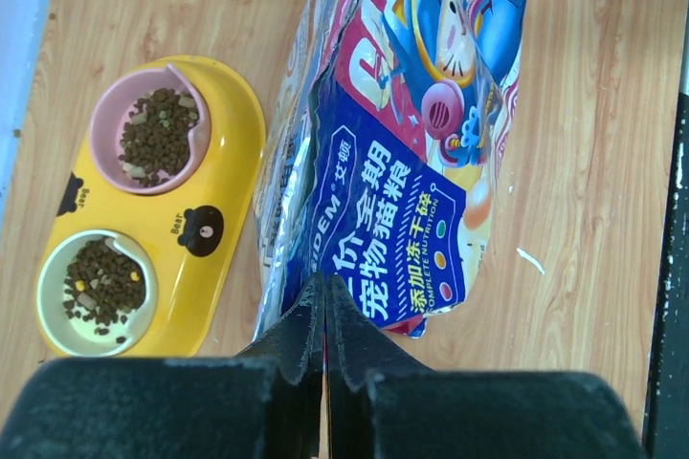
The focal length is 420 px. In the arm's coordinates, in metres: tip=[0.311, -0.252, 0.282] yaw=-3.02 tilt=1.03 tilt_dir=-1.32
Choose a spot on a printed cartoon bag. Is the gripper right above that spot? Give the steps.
Printed cartoon bag: at (413, 91)
Spot straight below the gripper: (381, 283)
Error right in the picture ~ 0.032 m
Error up in the picture ~ 0.089 m
Picture right, in the arm's axes = (cos(yaw), sin(yaw)) = (cos(-3.02), sin(-3.02)) = (-0.993, -0.121)
Picture up, in the arm's axes = (-sin(yaw), cos(yaw)) = (0.121, -0.993)
Move = error right * picture right + error up * picture up = 0.032 * (-0.993, -0.121) + 0.089 * (0.121, -0.993) = (-0.021, -0.092) m
Goal = tip + move = (0.311, -0.252) + (-0.021, -0.092) = (0.290, -0.344) m
Length of the move = sqrt((-0.021)**2 + (-0.092)**2) = 0.094 m
Lined up (within 0.02 m)? 0.094 >= 0.02, so no
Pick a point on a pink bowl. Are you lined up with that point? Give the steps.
Pink bowl: at (145, 80)
Spot straight below the gripper: (381, 283)
Error right in the picture ~ -0.239 m
Error up in the picture ~ 0.205 m
Picture right, in the arm's axes = (cos(yaw), sin(yaw)) = (cos(-3.02), sin(-3.02)) = (-0.993, -0.121)
Picture up, in the arm's axes = (-sin(yaw), cos(yaw)) = (0.121, -0.993)
Move = error right * picture right + error up * picture up = -0.239 * (-0.993, -0.121) + 0.205 * (0.121, -0.993) = (0.262, -0.175) m
Goal = tip + move = (0.311, -0.252) + (0.262, -0.175) = (0.573, -0.427) m
Length of the move = sqrt(0.262**2 + (-0.175)**2) = 0.315 m
Lined up (within 0.02 m)? 0.315 >= 0.02, so no
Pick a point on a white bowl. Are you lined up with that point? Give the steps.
White bowl: at (81, 343)
Spot straight below the gripper: (381, 283)
Error right in the picture ~ -0.303 m
Error up in the picture ~ -0.067 m
Picture right, in the arm's axes = (cos(yaw), sin(yaw)) = (cos(-3.02), sin(-3.02)) = (-0.993, -0.121)
Picture up, in the arm's axes = (-sin(yaw), cos(yaw)) = (0.121, -0.993)
Move = error right * picture right + error up * picture up = -0.303 * (-0.993, -0.121) + (-0.067) * (0.121, -0.993) = (0.293, 0.103) m
Goal = tip + move = (0.311, -0.252) + (0.293, 0.103) = (0.604, -0.149) m
Length of the move = sqrt(0.293**2 + 0.103**2) = 0.311 m
Lined up (within 0.02 m)? 0.311 >= 0.02, so no
